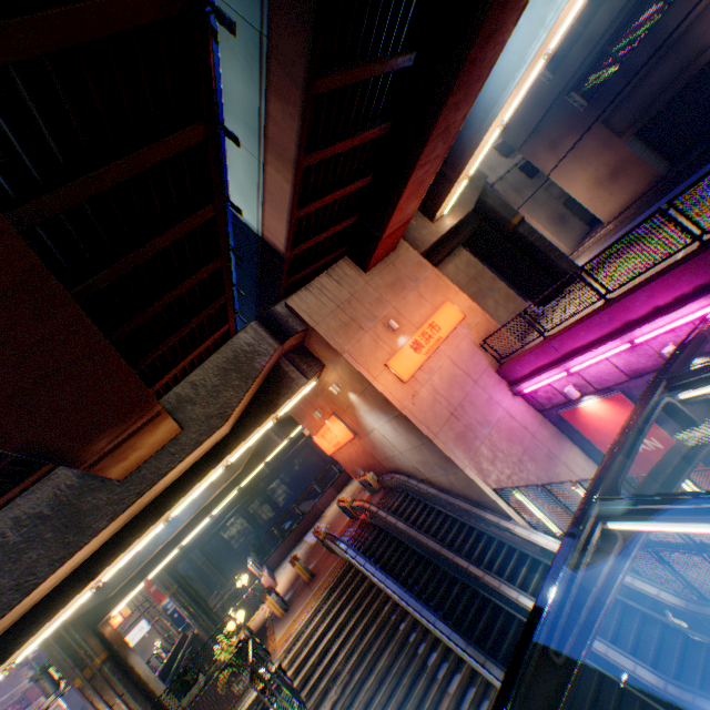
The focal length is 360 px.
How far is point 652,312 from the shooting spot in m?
9.35

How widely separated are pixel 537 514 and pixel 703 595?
3.91 metres

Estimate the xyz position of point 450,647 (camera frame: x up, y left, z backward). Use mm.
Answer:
(-8858, -2908, -10758)

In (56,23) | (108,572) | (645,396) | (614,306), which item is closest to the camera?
(56,23)

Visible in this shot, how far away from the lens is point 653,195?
22203 mm

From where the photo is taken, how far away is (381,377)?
43.6ft

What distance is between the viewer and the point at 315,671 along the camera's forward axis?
12.0 m

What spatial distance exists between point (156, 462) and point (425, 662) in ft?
33.3

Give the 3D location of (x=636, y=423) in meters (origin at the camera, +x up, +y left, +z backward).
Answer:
(-1.07, -4.39, -5.55)

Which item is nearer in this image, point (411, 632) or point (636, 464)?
point (411, 632)

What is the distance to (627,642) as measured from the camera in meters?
9.37

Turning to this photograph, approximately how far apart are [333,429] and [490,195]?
1626cm

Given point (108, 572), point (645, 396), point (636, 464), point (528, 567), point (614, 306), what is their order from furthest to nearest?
point (636, 464) > point (528, 567) > point (108, 572) > point (614, 306) > point (645, 396)

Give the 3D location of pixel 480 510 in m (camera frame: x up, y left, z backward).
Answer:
(-5.81, -4.70, -13.24)

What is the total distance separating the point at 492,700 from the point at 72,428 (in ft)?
40.0

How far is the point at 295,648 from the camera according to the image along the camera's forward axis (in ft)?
41.9

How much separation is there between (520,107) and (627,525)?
30.7m

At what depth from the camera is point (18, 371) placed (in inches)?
181

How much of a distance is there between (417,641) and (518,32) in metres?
19.6

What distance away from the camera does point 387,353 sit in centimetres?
1377

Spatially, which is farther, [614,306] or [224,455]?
[224,455]

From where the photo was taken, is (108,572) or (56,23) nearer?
(56,23)

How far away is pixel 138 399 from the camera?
302 inches
